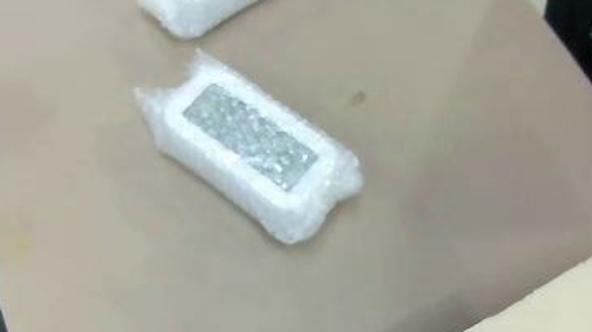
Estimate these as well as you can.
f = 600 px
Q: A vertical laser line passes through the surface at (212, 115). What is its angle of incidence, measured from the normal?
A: 0°
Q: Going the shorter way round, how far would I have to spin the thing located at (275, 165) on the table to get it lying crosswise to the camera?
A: 38°
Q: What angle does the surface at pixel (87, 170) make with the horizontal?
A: 0°
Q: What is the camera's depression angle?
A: 65°
